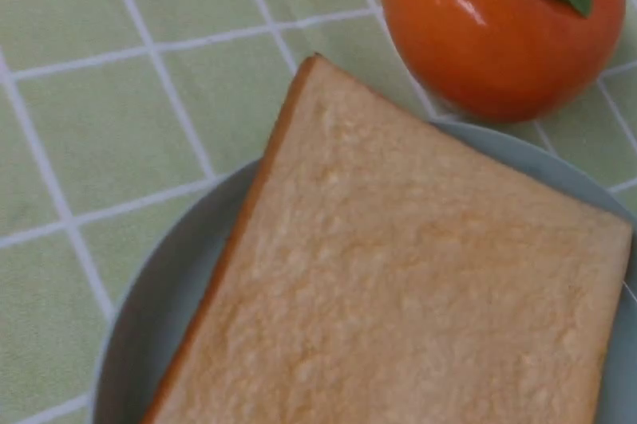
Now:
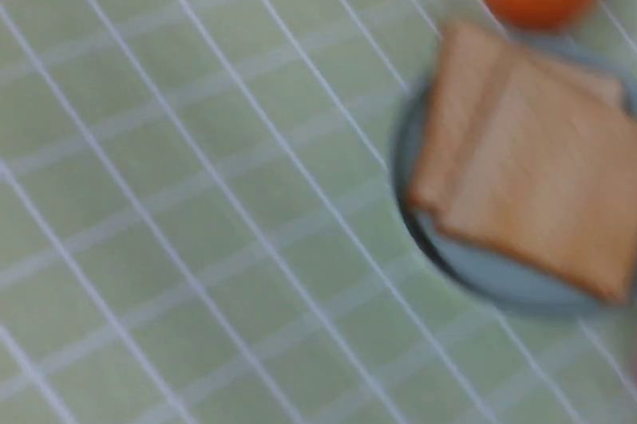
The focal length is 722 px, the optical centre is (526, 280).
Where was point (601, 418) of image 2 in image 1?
out of view
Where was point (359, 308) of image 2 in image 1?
out of view
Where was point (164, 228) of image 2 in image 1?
out of view
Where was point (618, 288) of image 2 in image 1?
out of view
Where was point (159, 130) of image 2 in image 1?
out of view
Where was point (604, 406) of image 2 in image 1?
out of view
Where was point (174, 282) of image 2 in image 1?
out of view
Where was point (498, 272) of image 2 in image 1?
out of view
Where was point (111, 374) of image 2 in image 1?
out of view
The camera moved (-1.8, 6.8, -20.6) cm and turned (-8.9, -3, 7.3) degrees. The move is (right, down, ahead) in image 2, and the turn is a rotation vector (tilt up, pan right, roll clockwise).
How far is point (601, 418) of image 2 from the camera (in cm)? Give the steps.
Same point in image 1: out of view, so can't triangulate
Depth ~ 41.9 cm
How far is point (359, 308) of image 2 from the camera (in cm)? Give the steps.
Same point in image 1: out of view, so can't triangulate
Depth ~ 40.5 cm
